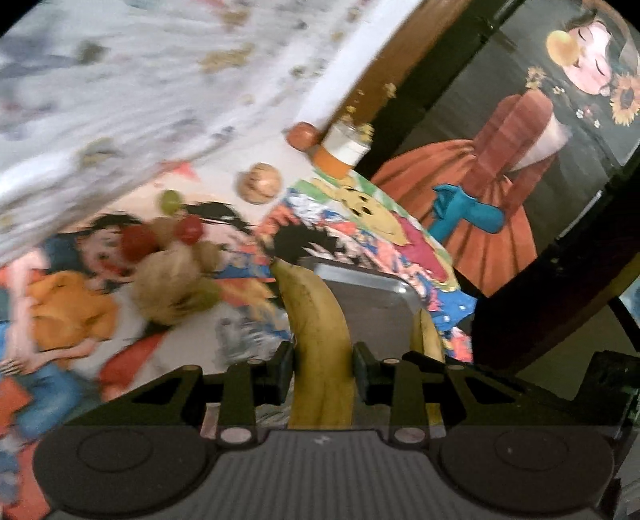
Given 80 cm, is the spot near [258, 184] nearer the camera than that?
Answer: yes
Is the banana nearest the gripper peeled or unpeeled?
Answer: Unpeeled
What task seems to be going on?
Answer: Grasping
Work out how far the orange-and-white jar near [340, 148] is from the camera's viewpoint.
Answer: about 52.3 cm
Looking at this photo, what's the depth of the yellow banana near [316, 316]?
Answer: about 14.4 cm
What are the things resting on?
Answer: A surface with colorful cartoon illustrations
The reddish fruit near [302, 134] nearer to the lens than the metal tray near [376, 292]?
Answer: no
